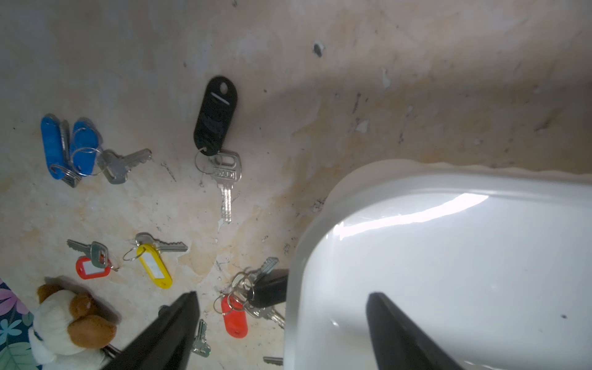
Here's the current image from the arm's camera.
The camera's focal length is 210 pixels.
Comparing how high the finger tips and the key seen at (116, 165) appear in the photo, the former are lower.
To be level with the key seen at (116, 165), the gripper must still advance 9.7 centimeters.
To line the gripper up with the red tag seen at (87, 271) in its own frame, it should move 22.3 centimeters to the left and 9.5 centimeters down.
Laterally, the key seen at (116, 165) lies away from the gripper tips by 14.2 centimeters to the left.
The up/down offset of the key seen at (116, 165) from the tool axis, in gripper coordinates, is 2.5 centimeters up.
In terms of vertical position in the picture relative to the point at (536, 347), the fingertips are further up.
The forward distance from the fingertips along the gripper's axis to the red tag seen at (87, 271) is 10.1 centimeters.
